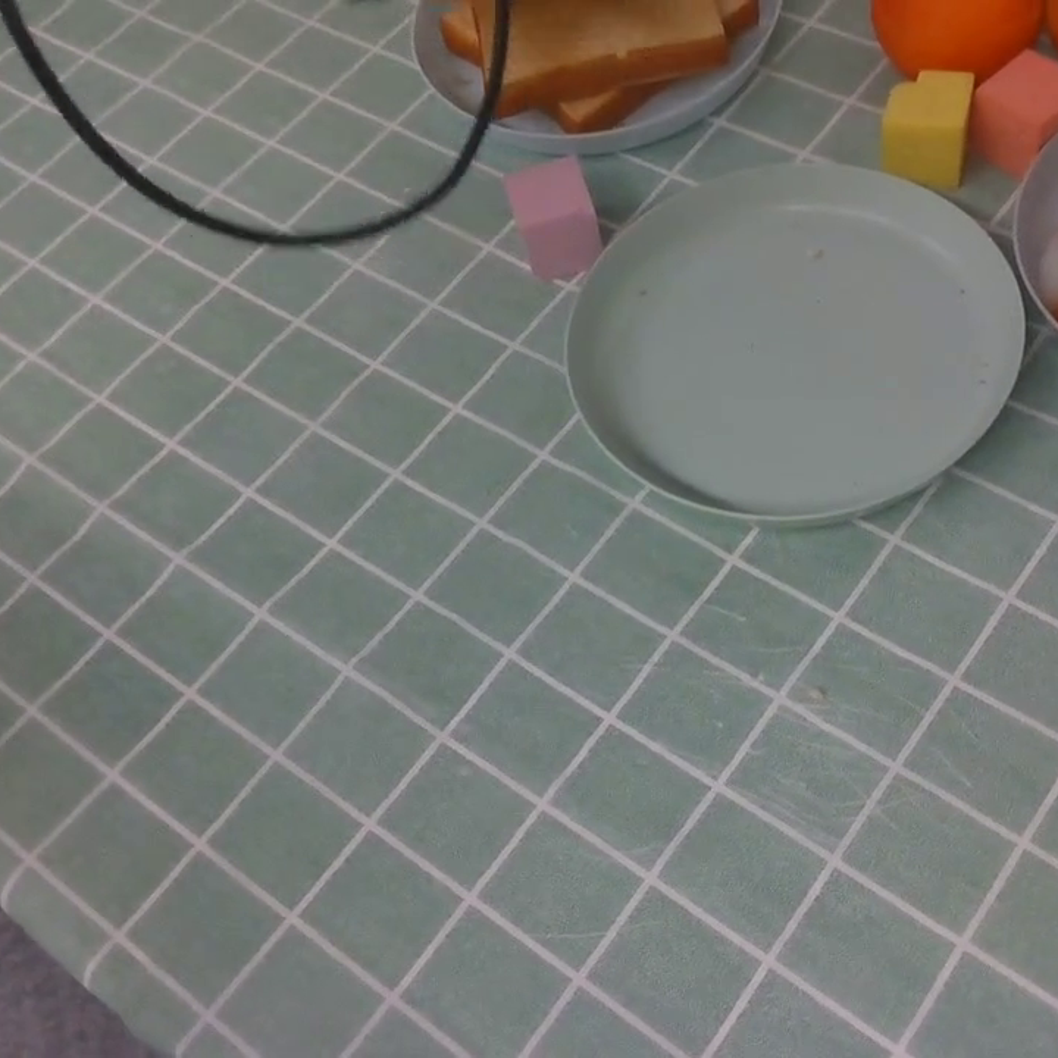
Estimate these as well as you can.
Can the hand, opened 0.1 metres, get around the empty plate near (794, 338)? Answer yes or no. No
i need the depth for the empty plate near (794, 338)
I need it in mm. 562 millimetres
